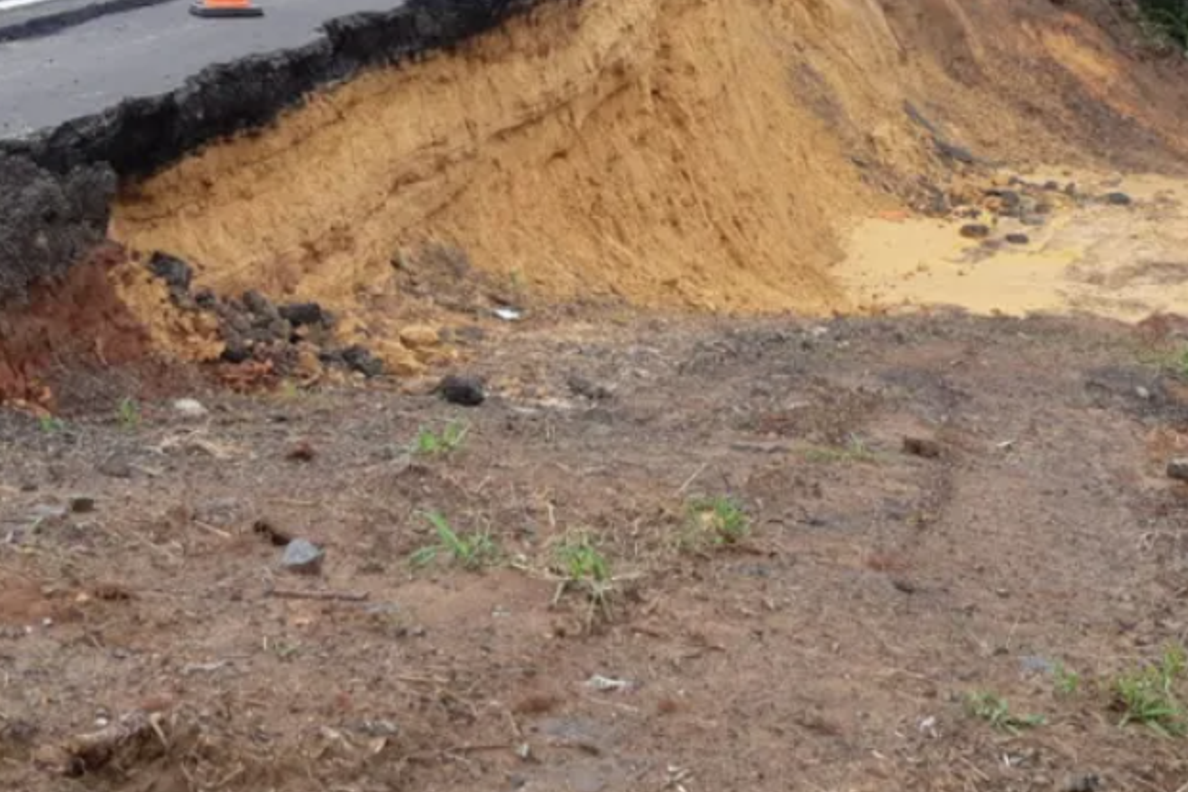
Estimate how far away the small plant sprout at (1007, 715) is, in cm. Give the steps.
Edge pixels: (969, 694), (1032, 729)
Actual span: about 15.3 cm
Span in the image = sqrt((1032 - 969)^2 + (729 - 694)^2) = 72 px
Focal length: about 1630 px
Depth = focal length * actual span / span in the image = 1630 * 15.3 / 72 = 346.4 cm
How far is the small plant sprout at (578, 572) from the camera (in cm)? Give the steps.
Edge pixels: (585, 531), (585, 605)
Actual span: about 18.0 cm
Span in the image = 605 - 531 = 74 px
Depth = focal length * actual span / span in the image = 1630 * 18.0 / 74 = 396.5 cm
